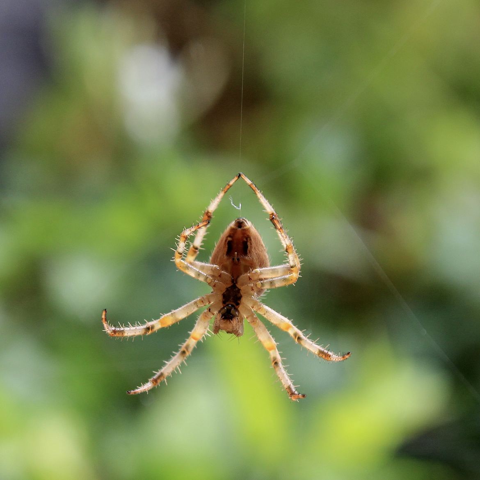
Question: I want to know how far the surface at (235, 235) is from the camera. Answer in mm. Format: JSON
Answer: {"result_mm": 69}

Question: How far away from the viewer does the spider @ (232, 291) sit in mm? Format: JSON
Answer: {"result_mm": 73}

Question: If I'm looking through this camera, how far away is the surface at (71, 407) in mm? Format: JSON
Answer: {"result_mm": 79}

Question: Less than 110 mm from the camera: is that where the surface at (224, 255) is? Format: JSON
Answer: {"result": true}

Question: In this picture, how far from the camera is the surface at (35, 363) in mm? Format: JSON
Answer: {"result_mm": 88}

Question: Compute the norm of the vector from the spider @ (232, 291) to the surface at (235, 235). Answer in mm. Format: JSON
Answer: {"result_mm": 7}

